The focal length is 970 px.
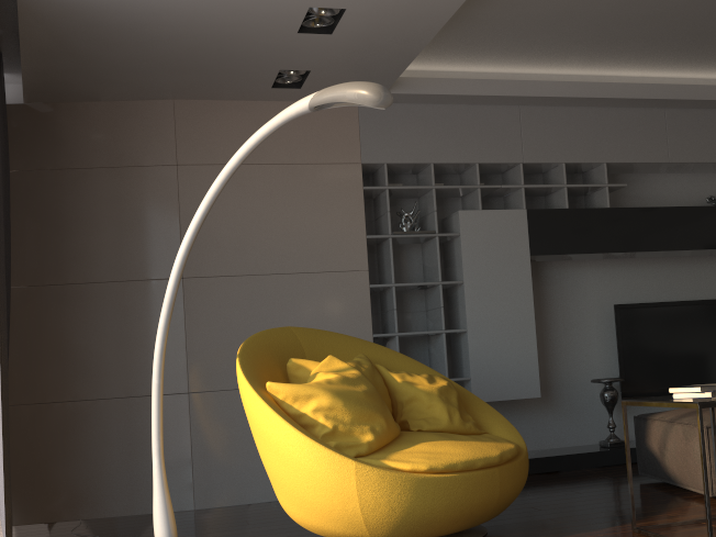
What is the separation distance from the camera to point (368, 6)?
15.3 ft

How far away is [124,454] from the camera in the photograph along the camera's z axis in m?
5.84

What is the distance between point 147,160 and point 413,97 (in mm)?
1718

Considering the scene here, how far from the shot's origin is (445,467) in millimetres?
3851

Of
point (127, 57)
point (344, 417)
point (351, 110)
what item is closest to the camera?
point (344, 417)

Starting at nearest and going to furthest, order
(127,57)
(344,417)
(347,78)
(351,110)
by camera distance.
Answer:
(344,417)
(127,57)
(347,78)
(351,110)

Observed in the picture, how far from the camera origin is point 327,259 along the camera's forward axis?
20.3ft

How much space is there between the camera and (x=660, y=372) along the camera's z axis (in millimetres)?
6888

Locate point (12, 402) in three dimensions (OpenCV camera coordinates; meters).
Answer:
(-2.02, 0.79, 5.84)

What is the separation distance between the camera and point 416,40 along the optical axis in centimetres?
519

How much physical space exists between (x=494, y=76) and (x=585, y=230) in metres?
1.22

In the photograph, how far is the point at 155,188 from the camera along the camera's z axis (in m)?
6.02

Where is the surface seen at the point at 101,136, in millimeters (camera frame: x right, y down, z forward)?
(-1544, -796, 6032)

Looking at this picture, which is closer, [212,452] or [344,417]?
[344,417]

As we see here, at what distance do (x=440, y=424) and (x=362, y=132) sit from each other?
2485 millimetres

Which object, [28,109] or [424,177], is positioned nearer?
[28,109]

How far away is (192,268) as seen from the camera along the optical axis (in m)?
5.99

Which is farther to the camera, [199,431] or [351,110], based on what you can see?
[351,110]

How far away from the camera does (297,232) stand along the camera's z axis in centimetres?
616

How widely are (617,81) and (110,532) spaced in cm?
440

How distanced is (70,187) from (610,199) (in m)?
3.77

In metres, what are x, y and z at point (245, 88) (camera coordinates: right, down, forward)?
(-0.67, -1.08, 5.93)

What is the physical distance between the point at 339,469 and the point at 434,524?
1.55ft
